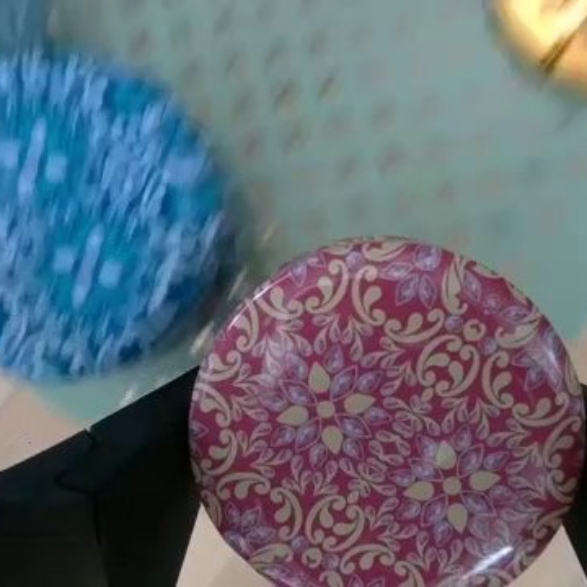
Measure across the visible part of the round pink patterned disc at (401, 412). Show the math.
True size: about 6.1 cm
Edge pixels: (191, 412), (584, 412)
Size in the image = 584 - 191 = 393 px
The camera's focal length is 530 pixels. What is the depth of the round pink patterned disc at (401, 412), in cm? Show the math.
Depth = focal length * true size / size in the image = 530 * 6.1 / 393 = 8.2 cm
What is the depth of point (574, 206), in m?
0.136
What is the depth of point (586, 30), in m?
0.129
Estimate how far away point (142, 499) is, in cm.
7.2
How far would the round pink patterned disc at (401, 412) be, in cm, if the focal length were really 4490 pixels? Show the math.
Depth = focal length * true size / size in the image = 4490 * 6.1 / 393 = 69.7 cm
